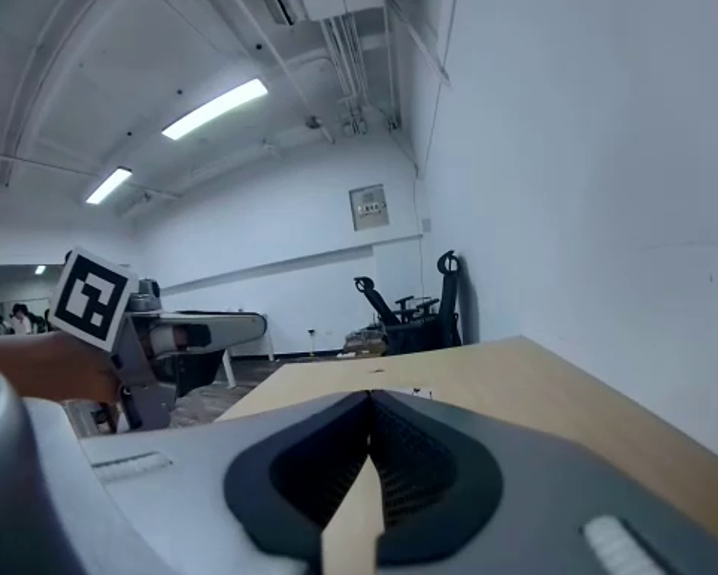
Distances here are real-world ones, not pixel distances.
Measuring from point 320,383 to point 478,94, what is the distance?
124.1cm

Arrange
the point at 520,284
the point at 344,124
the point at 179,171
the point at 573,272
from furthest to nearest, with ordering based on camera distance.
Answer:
the point at 179,171, the point at 344,124, the point at 520,284, the point at 573,272

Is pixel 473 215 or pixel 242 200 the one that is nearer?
pixel 473 215

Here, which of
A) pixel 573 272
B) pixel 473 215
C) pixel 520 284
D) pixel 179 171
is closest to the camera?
pixel 573 272

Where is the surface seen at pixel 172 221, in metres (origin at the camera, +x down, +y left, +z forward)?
(-1.135, 3.303, 3.307)

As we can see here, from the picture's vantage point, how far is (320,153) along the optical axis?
2.713 m

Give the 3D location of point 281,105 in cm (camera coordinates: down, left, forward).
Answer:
(-206.8, 91.4, 210.6)

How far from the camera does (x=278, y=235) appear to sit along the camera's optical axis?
116.30 inches

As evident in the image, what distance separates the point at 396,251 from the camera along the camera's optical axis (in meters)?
2.674

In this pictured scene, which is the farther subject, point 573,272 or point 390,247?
point 390,247

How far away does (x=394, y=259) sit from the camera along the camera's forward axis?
268.9cm

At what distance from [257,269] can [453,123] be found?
2.978m

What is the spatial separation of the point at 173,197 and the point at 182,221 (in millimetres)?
436

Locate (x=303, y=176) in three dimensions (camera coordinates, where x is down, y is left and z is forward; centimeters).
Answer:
(-146.0, 74.4, 279.3)

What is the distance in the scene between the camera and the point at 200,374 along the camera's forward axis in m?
0.186

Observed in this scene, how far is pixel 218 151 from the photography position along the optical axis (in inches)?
100.05

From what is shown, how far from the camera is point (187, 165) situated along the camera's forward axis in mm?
2659

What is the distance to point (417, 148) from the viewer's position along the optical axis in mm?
2180

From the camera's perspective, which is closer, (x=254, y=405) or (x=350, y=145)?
(x=254, y=405)

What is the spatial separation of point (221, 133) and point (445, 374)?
3434 millimetres

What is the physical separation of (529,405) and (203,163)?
154.44 inches

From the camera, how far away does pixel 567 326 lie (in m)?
0.472

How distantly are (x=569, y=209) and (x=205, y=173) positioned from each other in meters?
4.017
